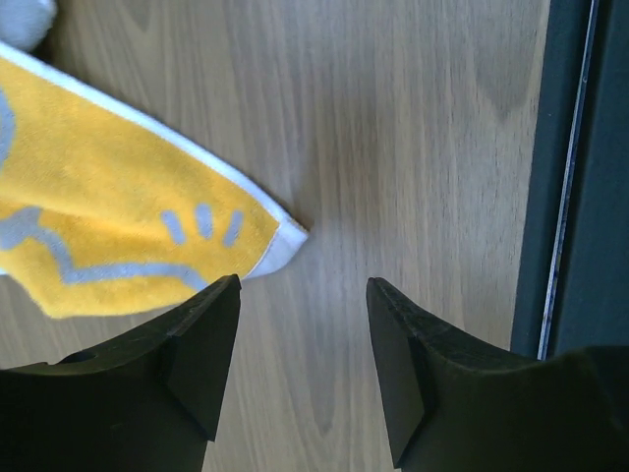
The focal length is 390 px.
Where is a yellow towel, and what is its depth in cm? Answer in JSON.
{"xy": [123, 216], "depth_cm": 21.4}
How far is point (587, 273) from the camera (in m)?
0.19
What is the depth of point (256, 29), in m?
0.18
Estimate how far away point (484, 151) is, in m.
0.18
